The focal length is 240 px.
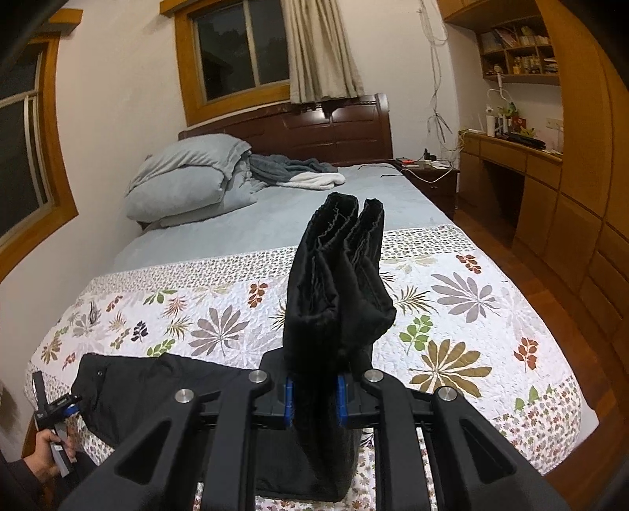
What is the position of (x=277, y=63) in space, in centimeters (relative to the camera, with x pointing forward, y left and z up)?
(155.1, 31.7, 180.6)

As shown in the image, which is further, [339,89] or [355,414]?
[339,89]

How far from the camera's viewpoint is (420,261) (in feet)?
2.127

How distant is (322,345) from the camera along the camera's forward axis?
79mm

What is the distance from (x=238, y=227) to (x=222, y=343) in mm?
686

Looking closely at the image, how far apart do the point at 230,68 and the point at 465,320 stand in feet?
8.287

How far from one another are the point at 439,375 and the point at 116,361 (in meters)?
0.748

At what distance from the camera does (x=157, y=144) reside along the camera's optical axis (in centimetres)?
177.6

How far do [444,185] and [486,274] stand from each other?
1.467 metres

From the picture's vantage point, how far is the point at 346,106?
5.348 ft

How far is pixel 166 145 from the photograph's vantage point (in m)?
1.801

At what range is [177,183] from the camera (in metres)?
1.087

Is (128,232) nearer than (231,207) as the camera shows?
No

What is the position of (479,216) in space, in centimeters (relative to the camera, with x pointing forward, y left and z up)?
(179.9, -153.0, 46.2)

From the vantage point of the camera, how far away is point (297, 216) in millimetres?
1071

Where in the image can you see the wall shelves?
[519,51]

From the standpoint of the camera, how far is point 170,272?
33.13 inches

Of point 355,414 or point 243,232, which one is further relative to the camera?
point 243,232
